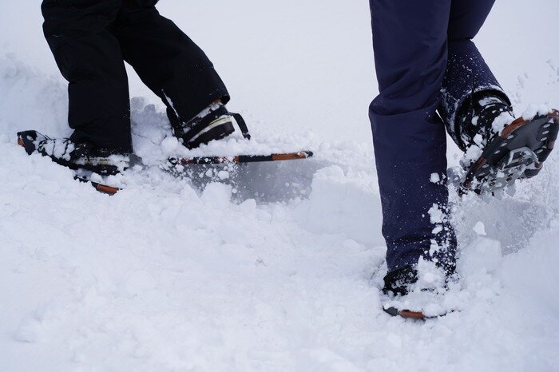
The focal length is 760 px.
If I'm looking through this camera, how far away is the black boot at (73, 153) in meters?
2.13

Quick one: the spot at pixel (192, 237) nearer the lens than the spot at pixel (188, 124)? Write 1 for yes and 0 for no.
1

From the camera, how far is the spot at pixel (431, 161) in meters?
1.72

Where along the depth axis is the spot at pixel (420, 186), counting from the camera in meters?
1.72

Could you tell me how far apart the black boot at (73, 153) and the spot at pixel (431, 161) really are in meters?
1.01

